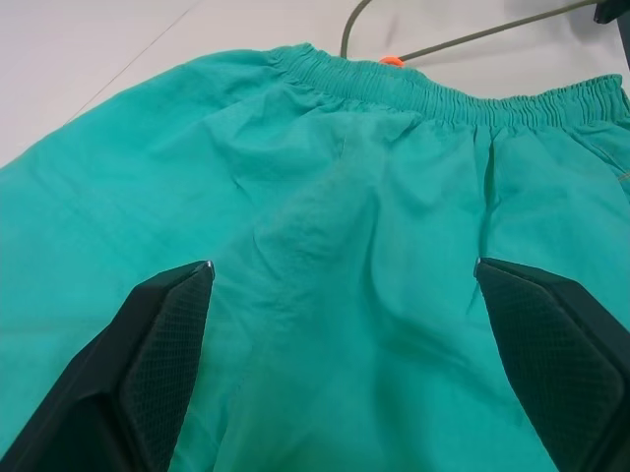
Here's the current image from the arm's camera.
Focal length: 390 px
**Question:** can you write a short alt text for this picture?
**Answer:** a teal garment with an elastic waistband lies on a pale surface between two dark gripper fingers.

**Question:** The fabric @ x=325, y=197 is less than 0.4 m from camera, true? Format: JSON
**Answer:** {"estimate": true}

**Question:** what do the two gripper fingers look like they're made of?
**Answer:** black plastic or rubber

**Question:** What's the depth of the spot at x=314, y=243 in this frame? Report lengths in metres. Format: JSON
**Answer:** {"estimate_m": 0.168}

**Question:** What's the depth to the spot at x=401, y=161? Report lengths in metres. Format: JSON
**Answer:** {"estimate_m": 0.202}

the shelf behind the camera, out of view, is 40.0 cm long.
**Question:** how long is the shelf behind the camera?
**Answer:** 40.0 cm

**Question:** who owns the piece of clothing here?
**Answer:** i can't tell who owns it from the photo.

